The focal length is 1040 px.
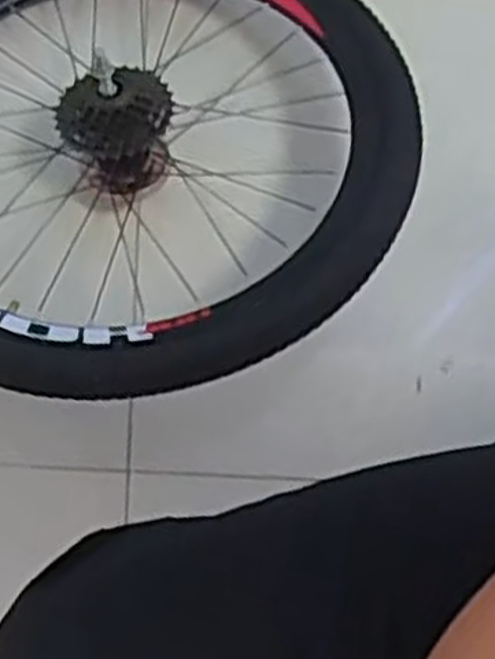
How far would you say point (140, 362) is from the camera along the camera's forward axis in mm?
797

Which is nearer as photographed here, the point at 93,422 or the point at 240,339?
the point at 240,339

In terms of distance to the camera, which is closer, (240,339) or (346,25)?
(240,339)

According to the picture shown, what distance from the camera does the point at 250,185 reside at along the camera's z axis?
0.883 metres

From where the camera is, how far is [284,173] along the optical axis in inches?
34.88

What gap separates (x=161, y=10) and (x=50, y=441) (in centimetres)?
45.3

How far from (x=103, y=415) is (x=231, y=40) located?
0.382 meters

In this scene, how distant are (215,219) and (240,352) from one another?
0.129 m

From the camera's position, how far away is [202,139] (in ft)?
2.957

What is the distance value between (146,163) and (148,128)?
0.069m

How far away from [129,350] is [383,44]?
361mm

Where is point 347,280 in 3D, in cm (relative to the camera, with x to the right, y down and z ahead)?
(7.8, -3.9, 82.7)

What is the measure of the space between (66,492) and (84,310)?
0.220 m

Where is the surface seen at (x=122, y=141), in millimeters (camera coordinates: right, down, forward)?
(-105, -158, 858)

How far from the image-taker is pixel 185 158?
2.998 feet

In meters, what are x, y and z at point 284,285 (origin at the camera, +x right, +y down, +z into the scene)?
(0.028, -0.035, 0.832)

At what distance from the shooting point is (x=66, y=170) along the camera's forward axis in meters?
0.937

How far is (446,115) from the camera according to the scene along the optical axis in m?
1.768

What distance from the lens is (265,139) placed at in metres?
0.892

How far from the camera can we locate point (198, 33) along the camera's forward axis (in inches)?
42.05
